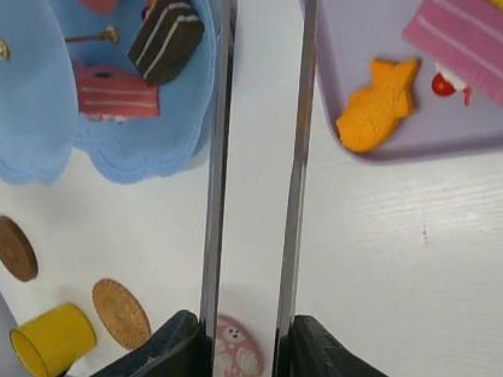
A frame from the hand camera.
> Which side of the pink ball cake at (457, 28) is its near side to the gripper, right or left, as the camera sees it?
left
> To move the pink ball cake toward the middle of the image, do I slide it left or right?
left
